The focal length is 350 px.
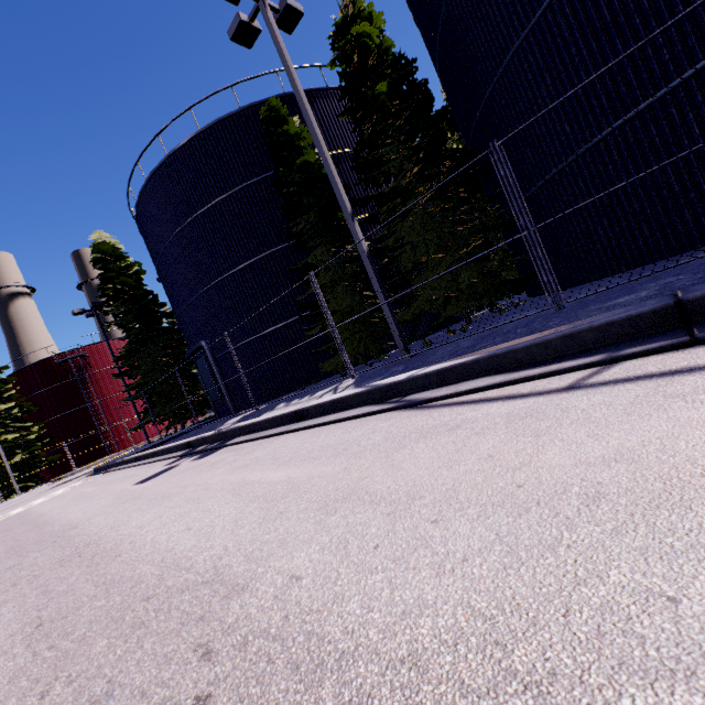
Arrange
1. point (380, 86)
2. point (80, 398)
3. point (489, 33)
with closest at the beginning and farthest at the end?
point (489, 33) < point (380, 86) < point (80, 398)

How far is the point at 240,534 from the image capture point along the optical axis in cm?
236

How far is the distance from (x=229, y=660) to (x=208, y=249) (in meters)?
17.2

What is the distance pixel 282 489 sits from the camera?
9.70ft

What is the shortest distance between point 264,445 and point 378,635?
15.2ft

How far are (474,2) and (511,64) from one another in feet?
6.99

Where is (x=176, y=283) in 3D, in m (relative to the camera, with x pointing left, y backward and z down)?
(9.03, -18.11, -3.54)

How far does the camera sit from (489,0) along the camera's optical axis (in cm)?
878

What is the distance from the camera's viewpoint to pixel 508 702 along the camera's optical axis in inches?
31.1

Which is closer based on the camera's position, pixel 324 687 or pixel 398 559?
pixel 324 687

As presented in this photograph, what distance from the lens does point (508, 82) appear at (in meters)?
9.23

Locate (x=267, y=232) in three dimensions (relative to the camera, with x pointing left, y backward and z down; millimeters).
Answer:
(3726, -15383, -5216)

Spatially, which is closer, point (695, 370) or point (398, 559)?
point (398, 559)

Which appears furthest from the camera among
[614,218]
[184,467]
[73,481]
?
[73,481]

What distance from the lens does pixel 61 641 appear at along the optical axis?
1.91m

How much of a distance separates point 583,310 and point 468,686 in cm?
551

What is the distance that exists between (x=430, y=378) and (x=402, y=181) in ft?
31.8

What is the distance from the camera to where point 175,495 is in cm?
451

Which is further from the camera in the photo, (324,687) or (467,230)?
(467,230)

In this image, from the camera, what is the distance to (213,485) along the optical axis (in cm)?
420

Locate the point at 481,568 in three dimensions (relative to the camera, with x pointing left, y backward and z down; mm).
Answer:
(-443, -1206, 741)

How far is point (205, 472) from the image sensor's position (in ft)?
17.4

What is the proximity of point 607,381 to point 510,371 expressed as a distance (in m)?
1.08
